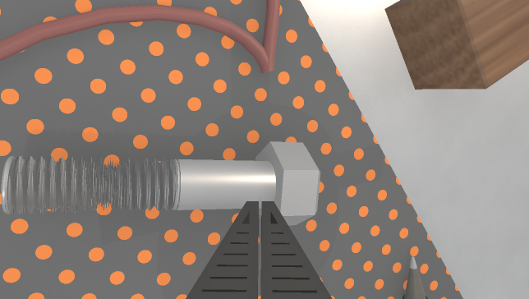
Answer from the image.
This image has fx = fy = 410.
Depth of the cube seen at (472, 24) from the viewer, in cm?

about 16.4 centimetres

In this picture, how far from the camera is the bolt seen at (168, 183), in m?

about 0.147 metres

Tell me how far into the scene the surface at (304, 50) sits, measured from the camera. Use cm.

about 18.5 centimetres

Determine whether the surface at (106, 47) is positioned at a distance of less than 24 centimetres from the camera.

yes

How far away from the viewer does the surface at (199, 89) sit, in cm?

about 17.0 centimetres

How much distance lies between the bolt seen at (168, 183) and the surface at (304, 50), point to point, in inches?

about 3.4 inches

